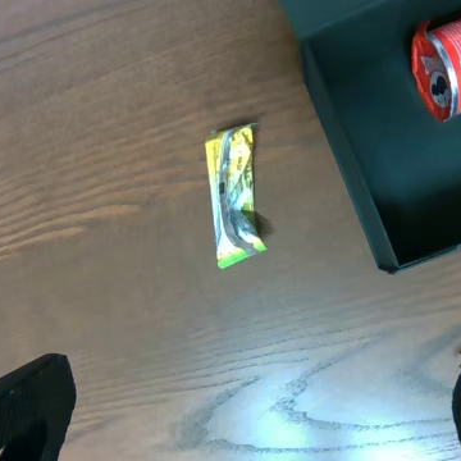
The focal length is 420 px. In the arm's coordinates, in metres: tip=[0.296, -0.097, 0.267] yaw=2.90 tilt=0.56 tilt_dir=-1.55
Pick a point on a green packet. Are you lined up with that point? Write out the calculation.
Green packet: at (229, 142)
Where the gripper would land: (307, 294)
Gap right in the image ≈ -0.065 m
Gap up in the image ≈ 0.128 m
Image right, in the arm's axes = (cos(yaw), sin(yaw)) = (cos(2.90), sin(2.90)) = (-0.971, 0.239)
Image up, in the arm's axes = (-sin(yaw), cos(yaw)) = (-0.239, -0.971)
Move = gap right · image right + gap up · image up = -0.065 · (-0.971, 0.239) + 0.128 · (-0.239, -0.971) = (0.033, -0.140) m
New position = tip + move = (0.296, -0.097) + (0.033, -0.140) = (0.329, -0.237) m
Distance to move = √(0.033² + (-0.140)²) = 0.144 m
Lined up (within 0.02 m)? 0.144 ≥ 0.02, so no
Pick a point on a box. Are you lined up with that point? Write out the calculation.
Box: at (452, 179)
Where the gripper would land: (307, 294)
Gap right in the image ≈ 0.122 m
Gap up in the image ≈ 0.099 m
Image right, in the arm's axes = (cos(yaw), sin(yaw)) = (cos(2.90), sin(2.90)) = (-0.971, 0.239)
Image up, in the arm's axes = (-sin(yaw), cos(yaw)) = (-0.239, -0.971)
Move = gap right · image right + gap up · image up = 0.122 · (-0.971, 0.239) + 0.099 · (-0.239, -0.971) = (-0.142, -0.067) m
New position = tip + move = (0.296, -0.097) + (-0.142, -0.067) = (0.154, -0.164) m
Distance to move = √((-0.142)² + (-0.067)²) = 0.157 m
Lined up (within 0.02 m)? 0.157 ≥ 0.02, so no
